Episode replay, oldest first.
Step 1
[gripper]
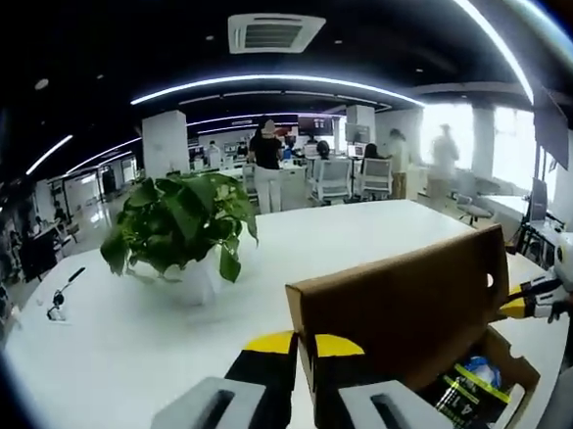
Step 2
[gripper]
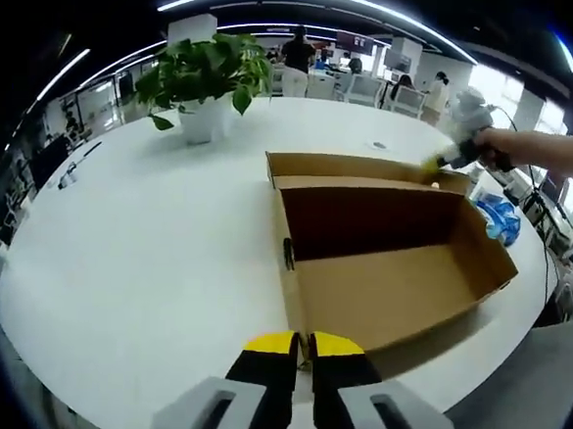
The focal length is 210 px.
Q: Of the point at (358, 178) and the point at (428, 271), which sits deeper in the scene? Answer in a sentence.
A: The point at (358, 178) sits farther back.
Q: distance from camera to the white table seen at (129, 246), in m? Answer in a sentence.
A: Its depth is about 0.25 metres.
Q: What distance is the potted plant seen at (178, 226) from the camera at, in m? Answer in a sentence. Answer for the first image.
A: The potted plant seen at (178, 226) sits about 0.29 metres away.
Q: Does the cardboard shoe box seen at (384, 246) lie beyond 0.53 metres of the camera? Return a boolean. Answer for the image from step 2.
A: False
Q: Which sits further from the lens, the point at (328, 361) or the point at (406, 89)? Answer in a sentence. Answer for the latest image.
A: The point at (406, 89) is deeper.
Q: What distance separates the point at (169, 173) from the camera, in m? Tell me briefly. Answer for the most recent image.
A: Looks like 0.39 metres.
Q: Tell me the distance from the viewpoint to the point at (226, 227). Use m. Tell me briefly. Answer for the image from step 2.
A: 0.28 metres, roughly.
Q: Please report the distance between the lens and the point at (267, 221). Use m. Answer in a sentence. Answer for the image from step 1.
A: That's 0.90 metres.
